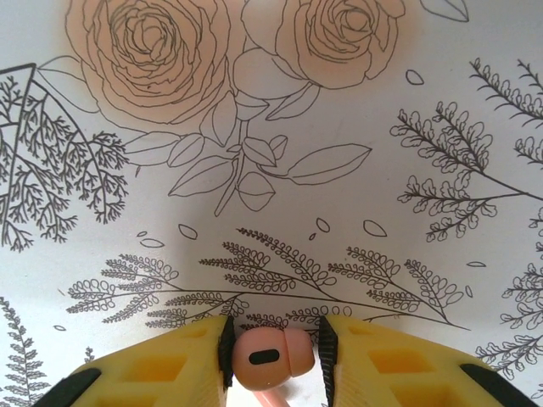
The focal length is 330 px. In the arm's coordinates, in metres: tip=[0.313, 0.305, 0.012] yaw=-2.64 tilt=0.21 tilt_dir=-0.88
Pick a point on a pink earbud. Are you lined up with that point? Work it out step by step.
Pink earbud: at (270, 359)
Spot straight below the gripper: (278, 329)
Offset right in the picture ~ -0.002 m
Offset up in the picture ~ -0.002 m
Picture right, in the arm's axes = (cos(yaw), sin(yaw)) = (cos(-2.64), sin(-2.64)) = (-0.877, -0.481)
Picture up, in the arm's axes = (-sin(yaw), cos(yaw)) = (0.481, -0.877)
Move = offset right * picture right + offset up * picture up = -0.002 * (-0.877, -0.481) + (-0.002) * (0.481, -0.877) = (0.001, 0.003) m
Goal = tip + move = (0.313, 0.305) + (0.001, 0.003) = (0.314, 0.308) m
Length of the move = sqrt(0.001**2 + 0.003**2) = 0.003 m
Lined up (within 0.02 m)? 0.003 < 0.02, so yes
